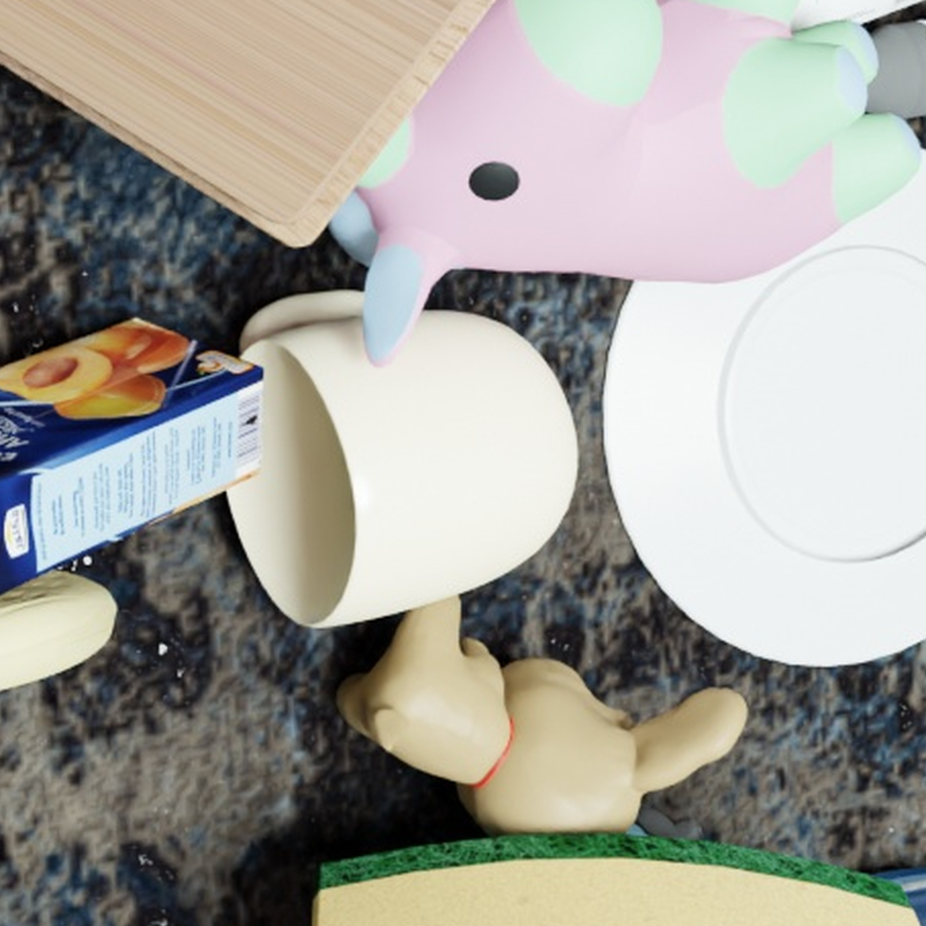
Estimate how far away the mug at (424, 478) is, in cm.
63.1
